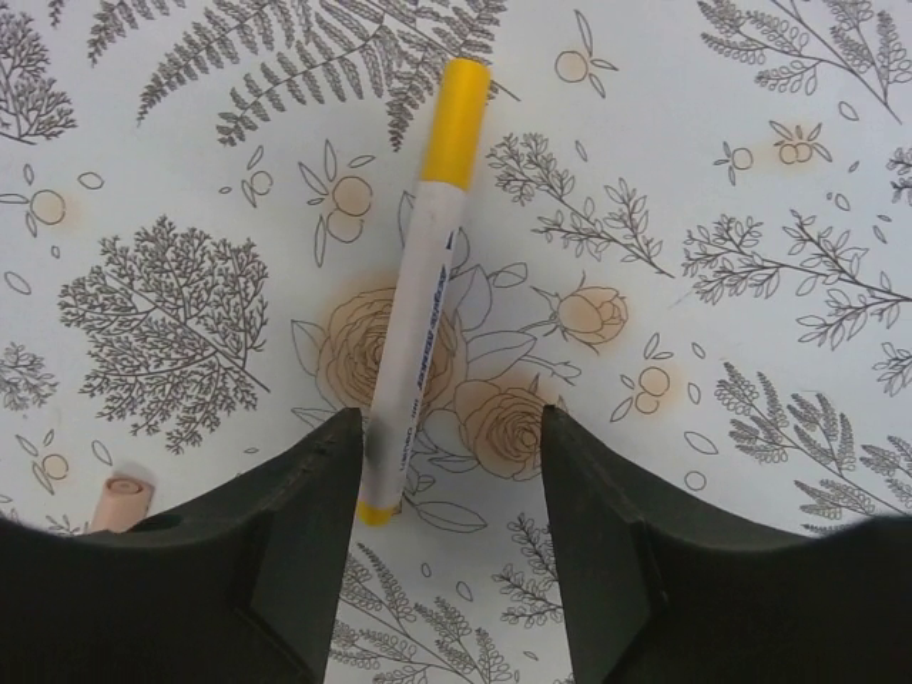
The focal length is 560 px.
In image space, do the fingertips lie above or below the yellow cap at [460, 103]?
Below
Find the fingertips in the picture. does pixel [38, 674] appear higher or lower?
Lower
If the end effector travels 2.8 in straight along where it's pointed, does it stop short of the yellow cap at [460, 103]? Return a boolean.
False
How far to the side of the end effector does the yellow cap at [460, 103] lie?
Right 0.1 in
